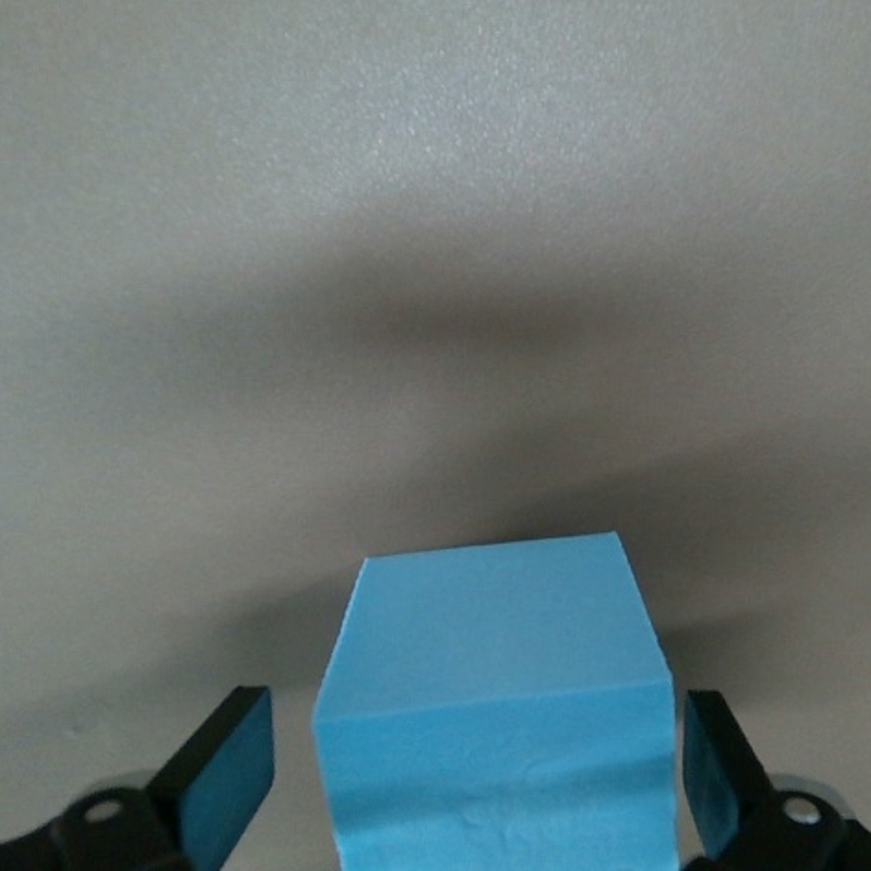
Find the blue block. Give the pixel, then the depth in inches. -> [492, 723], 5 in
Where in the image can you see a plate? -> This photo doesn't show any plate.
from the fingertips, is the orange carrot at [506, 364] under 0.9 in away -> I can't spot any orange carrot.
